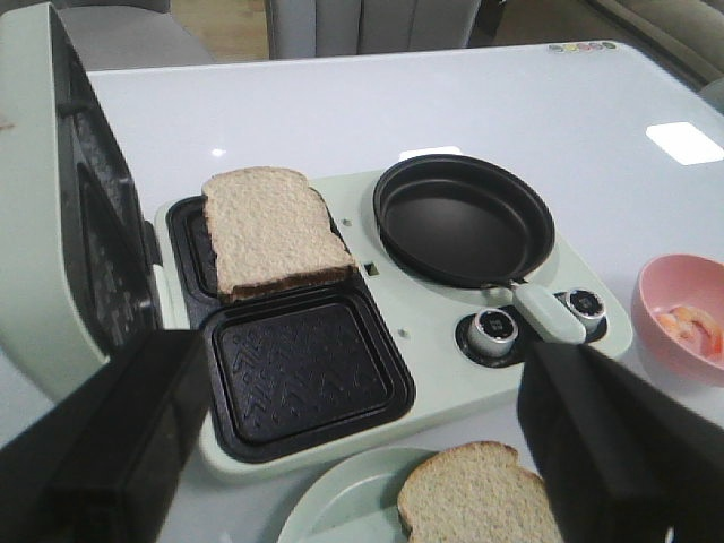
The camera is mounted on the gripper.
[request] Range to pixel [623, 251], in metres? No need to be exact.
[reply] Depth: 0.61 metres.
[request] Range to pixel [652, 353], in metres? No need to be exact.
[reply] Depth: 0.48 metres.
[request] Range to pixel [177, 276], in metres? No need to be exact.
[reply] Depth: 0.43 metres.
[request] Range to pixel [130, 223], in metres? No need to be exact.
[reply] Depth: 0.38 metres.
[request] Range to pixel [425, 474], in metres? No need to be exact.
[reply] Depth: 0.38 metres.
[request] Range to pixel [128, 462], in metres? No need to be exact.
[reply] Depth: 0.07 metres.
